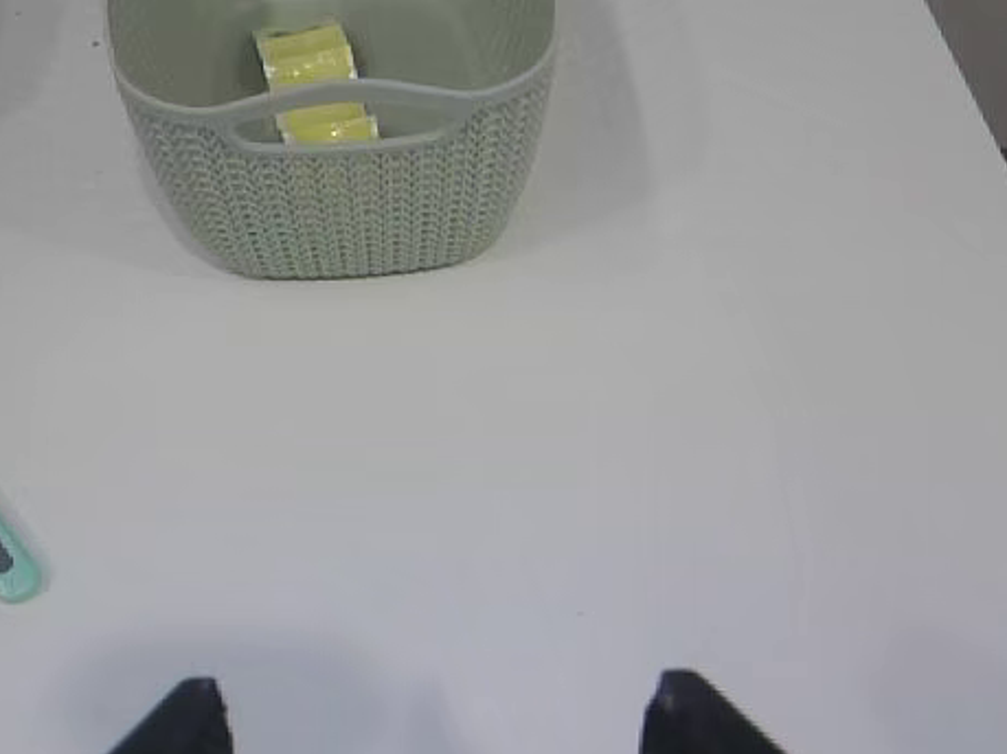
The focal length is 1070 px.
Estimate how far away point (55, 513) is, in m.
0.364
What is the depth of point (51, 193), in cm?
44.6
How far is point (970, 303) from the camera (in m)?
0.414
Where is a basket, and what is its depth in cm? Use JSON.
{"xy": [453, 66], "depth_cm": 49.0}
